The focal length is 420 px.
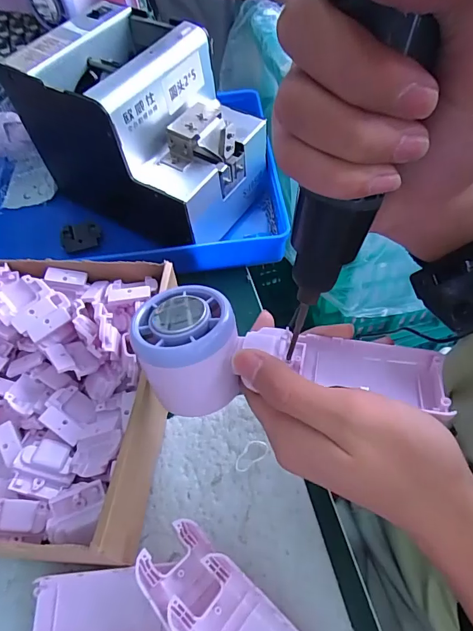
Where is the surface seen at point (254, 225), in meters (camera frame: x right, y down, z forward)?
(0.019, -0.092, 0.420)

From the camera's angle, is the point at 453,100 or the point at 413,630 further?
the point at 413,630

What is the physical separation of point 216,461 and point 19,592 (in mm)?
142

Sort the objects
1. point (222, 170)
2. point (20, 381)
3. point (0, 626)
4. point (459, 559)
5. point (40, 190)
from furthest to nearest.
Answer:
1. point (40, 190)
2. point (222, 170)
3. point (20, 381)
4. point (0, 626)
5. point (459, 559)

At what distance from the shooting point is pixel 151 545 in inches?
10.91

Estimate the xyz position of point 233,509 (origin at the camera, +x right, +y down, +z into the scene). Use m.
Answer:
(-0.002, 0.130, 0.286)

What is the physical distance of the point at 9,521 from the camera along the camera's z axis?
26.5 cm

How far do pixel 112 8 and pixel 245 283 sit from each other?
275 mm

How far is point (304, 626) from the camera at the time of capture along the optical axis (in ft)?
0.820

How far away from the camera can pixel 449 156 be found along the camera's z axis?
0.471ft

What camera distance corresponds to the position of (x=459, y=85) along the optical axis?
12.3cm

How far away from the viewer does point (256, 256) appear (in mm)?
384

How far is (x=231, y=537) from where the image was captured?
278mm

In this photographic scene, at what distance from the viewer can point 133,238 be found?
41.7cm

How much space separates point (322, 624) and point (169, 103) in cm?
38.1

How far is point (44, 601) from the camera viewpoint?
0.846ft

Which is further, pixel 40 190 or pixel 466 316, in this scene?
pixel 40 190

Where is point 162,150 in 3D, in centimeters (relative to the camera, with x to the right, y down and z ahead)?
(-6.3, -14.2, 35.5)

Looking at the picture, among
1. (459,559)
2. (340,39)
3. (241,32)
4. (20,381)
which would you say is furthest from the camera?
(241,32)

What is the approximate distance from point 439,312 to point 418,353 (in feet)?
0.087

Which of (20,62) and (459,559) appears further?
(20,62)

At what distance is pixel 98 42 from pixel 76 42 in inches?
0.78
